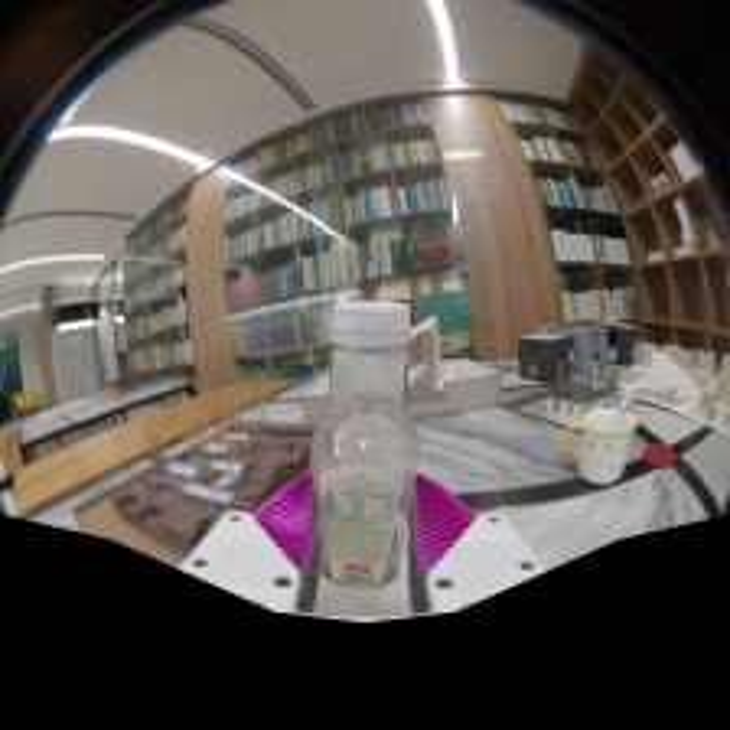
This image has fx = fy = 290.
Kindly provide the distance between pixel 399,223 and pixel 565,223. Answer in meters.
1.75 m
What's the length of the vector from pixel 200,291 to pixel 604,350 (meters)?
3.38 m
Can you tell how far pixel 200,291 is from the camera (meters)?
2.73 m
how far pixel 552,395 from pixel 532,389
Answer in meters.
0.18 m
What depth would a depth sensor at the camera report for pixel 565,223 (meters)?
2.04 m
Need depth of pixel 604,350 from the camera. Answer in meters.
0.49 m
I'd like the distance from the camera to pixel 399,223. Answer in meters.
2.12 m
